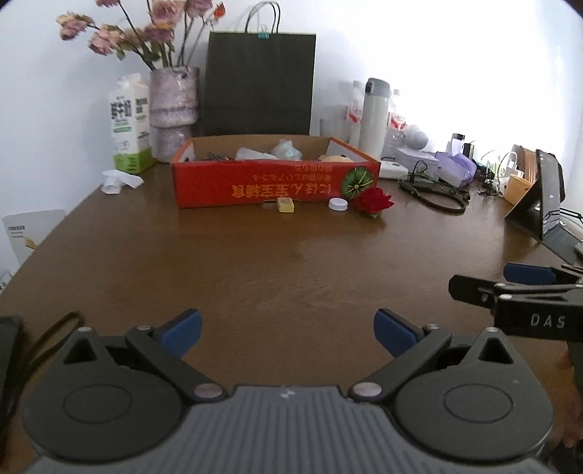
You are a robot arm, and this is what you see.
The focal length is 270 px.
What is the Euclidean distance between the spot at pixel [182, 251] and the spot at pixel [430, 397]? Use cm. 29.4 cm
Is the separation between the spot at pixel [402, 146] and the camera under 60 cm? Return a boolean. False
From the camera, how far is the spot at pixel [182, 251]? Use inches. 11.7 in
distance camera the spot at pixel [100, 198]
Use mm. 420 mm
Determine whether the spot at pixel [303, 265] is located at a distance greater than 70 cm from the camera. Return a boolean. False
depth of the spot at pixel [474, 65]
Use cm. 62.1 cm
